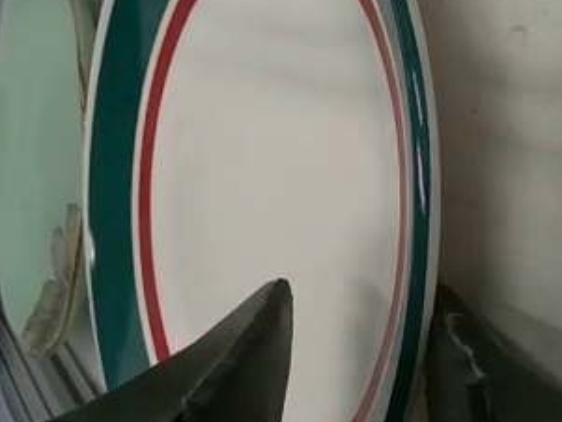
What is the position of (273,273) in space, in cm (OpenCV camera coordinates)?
(-0.1, 1.7, 19.9)

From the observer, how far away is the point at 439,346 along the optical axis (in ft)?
0.361

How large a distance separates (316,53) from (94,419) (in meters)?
0.117

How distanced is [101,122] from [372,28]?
13.7 centimetres

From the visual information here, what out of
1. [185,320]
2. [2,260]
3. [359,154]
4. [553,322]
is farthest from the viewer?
[2,260]

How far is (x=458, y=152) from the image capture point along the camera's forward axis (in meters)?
0.146

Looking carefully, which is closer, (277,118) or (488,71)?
(488,71)

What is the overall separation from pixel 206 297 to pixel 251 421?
0.129 meters

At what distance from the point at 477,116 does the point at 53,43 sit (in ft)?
0.931

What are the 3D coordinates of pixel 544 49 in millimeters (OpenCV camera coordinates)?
(47, -29, 127)

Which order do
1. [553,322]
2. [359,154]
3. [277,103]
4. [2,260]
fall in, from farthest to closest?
1. [2,260]
2. [277,103]
3. [359,154]
4. [553,322]

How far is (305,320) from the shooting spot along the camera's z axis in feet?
0.606

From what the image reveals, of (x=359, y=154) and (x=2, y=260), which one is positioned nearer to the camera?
(x=359, y=154)

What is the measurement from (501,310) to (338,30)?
0.076 metres

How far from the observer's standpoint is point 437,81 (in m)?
0.151

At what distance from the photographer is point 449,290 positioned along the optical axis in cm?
13.4

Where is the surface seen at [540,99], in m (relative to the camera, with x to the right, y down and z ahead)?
(0.047, -0.020, 0.127)

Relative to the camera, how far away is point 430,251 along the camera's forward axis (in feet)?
0.382

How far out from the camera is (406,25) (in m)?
0.121

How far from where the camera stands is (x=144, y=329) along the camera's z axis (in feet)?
0.861

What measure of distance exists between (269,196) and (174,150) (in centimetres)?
6.2

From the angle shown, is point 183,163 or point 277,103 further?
point 183,163

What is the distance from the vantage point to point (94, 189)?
27.1cm
